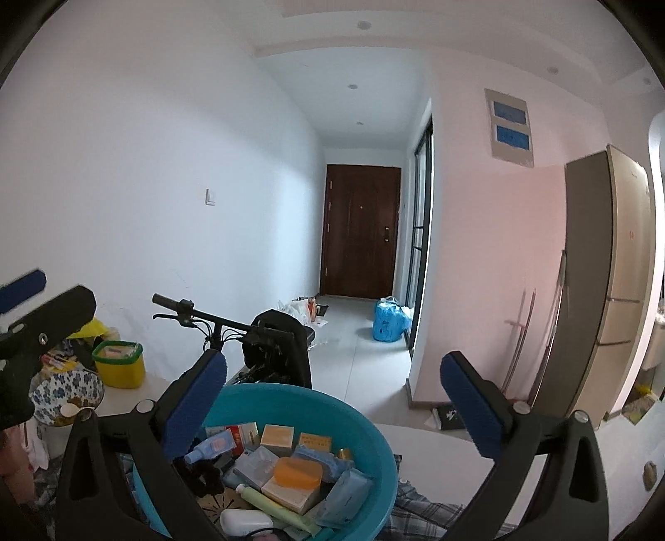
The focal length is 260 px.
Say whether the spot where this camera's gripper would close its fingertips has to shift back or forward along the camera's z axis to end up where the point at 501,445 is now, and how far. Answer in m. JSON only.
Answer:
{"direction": "back", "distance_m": 0.077}

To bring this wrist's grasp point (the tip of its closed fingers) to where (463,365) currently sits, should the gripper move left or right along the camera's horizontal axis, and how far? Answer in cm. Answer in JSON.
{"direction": "right", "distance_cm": 5.0}

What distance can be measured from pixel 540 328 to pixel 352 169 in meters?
3.48

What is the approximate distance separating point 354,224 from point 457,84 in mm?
2949

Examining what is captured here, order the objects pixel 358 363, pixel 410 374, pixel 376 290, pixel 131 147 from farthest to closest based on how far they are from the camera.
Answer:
pixel 376 290, pixel 358 363, pixel 410 374, pixel 131 147

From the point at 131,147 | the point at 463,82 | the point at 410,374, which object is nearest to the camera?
the point at 131,147

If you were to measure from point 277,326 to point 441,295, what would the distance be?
907 mm

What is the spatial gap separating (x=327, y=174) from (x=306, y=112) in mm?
1484

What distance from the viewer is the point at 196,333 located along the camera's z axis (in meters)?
1.25

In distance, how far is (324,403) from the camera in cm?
38.7

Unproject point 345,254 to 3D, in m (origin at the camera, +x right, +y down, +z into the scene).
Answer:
(0.231, -0.386, 4.094)

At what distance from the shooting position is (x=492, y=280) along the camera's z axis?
4.176ft

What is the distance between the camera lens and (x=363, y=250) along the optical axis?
4.04 m

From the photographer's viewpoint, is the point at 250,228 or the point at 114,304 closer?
the point at 114,304

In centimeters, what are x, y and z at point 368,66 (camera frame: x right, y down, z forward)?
(28.5, -163.8, 146.2)

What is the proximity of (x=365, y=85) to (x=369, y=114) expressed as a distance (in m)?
0.66

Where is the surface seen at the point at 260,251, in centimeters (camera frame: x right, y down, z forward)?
(-56.4, -21.2, 198.9)

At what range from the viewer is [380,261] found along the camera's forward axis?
4.01 metres

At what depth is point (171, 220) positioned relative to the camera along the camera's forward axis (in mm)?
981

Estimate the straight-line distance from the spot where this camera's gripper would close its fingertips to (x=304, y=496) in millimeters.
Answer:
254

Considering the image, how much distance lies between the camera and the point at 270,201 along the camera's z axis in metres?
2.05

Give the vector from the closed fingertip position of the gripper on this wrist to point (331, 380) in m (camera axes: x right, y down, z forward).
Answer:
(0.004, 0.746, 1.727)

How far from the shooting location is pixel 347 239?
13.293 feet

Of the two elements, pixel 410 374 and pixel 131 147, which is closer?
pixel 131 147

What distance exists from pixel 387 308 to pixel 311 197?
1722 millimetres

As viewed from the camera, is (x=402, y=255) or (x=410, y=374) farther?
(x=402, y=255)

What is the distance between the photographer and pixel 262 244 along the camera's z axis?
2.00 metres
